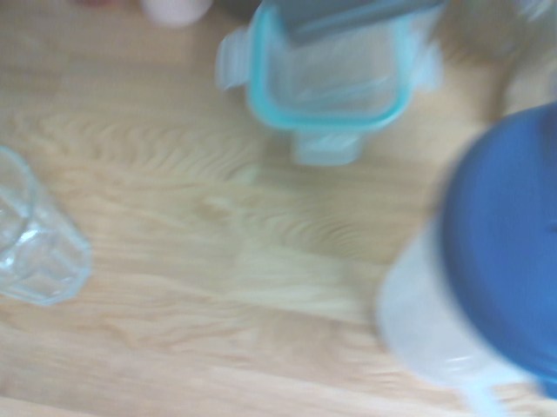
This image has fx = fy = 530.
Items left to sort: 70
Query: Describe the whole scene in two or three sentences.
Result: A slightly blurry view looks down on a light wooden surface. A clear glass is at the left, a clear container with a teal rim is near the top, and a pale container with a blue lid is at the right. Other items are partly visible along the top edge.
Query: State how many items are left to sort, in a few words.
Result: 70 items
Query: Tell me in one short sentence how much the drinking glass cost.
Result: I can't tell the glass's price from a photo.
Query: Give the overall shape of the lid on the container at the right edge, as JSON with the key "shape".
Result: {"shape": "round"}
Query: Depth comparison between the surface at (x=109, y=31) and the teal-rimmed food box at (x=326, y=82): which is farther?
Result: the surface at (x=109, y=31)
